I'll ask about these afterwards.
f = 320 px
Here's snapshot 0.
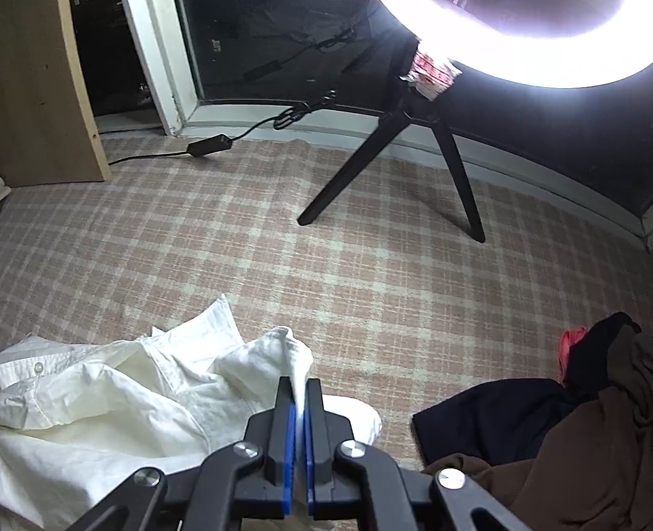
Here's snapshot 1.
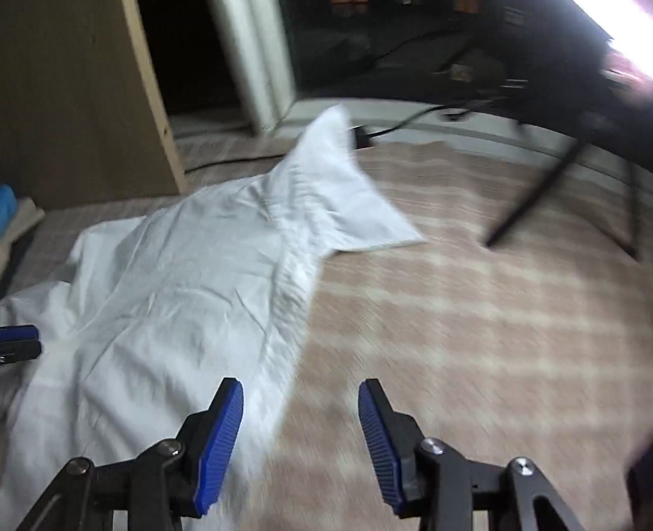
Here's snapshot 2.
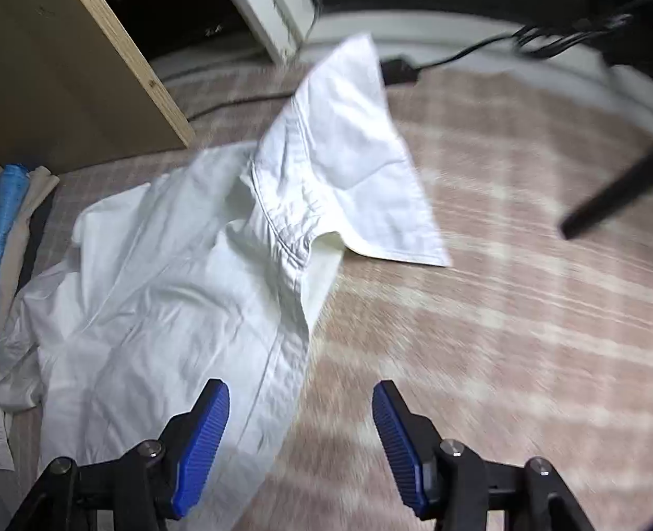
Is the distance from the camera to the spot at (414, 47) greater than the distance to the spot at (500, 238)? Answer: yes
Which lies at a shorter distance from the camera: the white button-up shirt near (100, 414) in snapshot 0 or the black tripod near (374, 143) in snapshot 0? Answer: the white button-up shirt
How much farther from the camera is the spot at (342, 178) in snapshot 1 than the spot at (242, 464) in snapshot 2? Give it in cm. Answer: 10.3 cm
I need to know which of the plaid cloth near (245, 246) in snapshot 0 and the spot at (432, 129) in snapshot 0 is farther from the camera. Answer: the plaid cloth near (245, 246) in snapshot 0
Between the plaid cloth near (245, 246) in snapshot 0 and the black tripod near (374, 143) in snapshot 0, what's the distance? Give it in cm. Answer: 16.0 cm
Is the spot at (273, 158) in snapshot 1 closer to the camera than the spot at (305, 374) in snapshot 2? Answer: no
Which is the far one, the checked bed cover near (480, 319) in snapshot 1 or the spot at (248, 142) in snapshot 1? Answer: the spot at (248, 142) in snapshot 1
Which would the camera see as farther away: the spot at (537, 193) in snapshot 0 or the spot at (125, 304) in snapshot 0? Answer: the spot at (537, 193) in snapshot 0
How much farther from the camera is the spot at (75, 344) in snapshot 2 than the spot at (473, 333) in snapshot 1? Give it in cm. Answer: 3.2 cm
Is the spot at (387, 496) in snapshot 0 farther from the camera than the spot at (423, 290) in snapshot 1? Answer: no
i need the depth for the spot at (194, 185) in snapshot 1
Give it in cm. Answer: 31.5 cm
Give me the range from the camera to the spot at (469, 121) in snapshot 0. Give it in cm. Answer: 39.0 cm
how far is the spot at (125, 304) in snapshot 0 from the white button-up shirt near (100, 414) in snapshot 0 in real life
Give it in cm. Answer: 15.8 cm
